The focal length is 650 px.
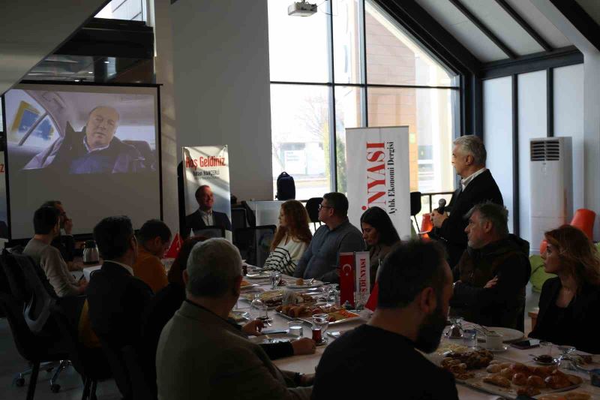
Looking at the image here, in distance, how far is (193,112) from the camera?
34.2ft

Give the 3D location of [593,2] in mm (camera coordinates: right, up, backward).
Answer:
(4400, 2956, -9727)

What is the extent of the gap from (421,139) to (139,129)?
608 centimetres

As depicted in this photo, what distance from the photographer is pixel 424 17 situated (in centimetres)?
1208

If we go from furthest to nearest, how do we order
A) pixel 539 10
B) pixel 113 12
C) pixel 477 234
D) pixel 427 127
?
pixel 427 127
pixel 539 10
pixel 113 12
pixel 477 234

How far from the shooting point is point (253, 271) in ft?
17.6

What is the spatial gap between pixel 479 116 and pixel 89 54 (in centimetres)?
793

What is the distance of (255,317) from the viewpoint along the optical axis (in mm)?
3566

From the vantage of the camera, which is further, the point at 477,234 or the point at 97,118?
the point at 97,118

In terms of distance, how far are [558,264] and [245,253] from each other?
389 centimetres

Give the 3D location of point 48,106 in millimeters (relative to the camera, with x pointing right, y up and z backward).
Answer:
(-3125, 1164, -8062)

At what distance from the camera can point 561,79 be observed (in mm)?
11258

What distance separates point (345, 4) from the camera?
11836 millimetres

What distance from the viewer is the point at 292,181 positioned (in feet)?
34.5

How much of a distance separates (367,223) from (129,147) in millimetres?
5026

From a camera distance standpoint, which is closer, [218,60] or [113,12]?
[113,12]

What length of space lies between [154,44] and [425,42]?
226 inches

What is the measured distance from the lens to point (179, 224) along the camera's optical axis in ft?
30.6

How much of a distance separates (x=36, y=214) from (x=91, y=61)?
3.78 metres

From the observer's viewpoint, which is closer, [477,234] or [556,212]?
[477,234]

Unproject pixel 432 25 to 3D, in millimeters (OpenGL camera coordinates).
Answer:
(2482, 3263, -12172)

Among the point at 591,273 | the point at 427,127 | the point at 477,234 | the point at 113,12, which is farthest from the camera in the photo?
the point at 427,127

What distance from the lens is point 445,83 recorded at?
12992mm
